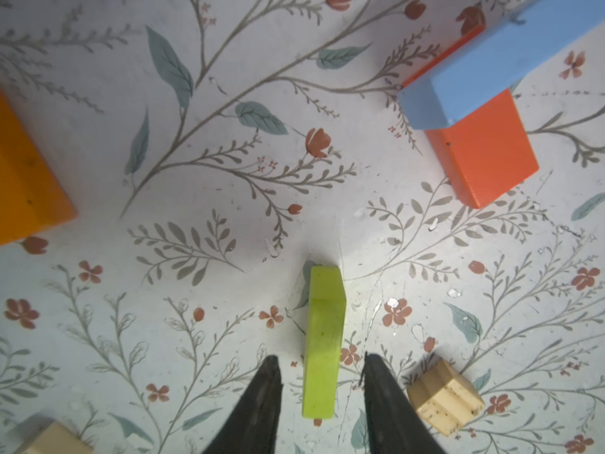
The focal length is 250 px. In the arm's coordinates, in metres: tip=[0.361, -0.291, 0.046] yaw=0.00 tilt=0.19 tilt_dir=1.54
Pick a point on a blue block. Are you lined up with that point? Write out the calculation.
Blue block: pixel (495, 66)
Spot straight below the gripper: (323, 342)
Gap right in the picture ≈ 0.048 m
Gap up in the picture ≈ 0.095 m
Picture right, in the arm's axes = (cos(yaw), sin(yaw)) = (cos(0.00), sin(0.00)) = (1.000, 0.000)
Picture up, in the arm's axes = (-sin(yaw), cos(yaw)) = (0.000, 1.000)
Move = gap right * picture right + gap up * picture up = 0.048 * (1.000, 0.000) + 0.095 * (0.000, 1.000) = (0.048, 0.095) m
Goal = tip + move = (0.361, -0.291) + (0.048, 0.095) = (0.409, -0.196) m
Distance to move = sqrt(0.048^2 + 0.095^2) = 0.106 m
Lined up (within 0.02 m)? 0.106 >= 0.02, so no
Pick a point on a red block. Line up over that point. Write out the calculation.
Red block: pixel (483, 153)
Spot straight below the gripper: (323, 342)
Gap right in the picture ≈ 0.066 m
Gap up in the picture ≈ 0.072 m
Picture right, in the arm's axes = (cos(yaw), sin(yaw)) = (cos(0.00), sin(0.00)) = (1.000, 0.000)
Picture up, in the arm's axes = (-sin(yaw), cos(yaw)) = (0.000, 1.000)
Move = gap right * picture right + gap up * picture up = 0.066 * (1.000, 0.000) + 0.072 * (0.000, 1.000) = (0.066, 0.072) m
Goal = tip + move = (0.361, -0.291) + (0.066, 0.072) = (0.427, -0.219) m
Distance to move = sqrt(0.066^2 + 0.072^2) = 0.098 m
Lined up before moving (within 0.02 m)? 0.098 >= 0.02, so no
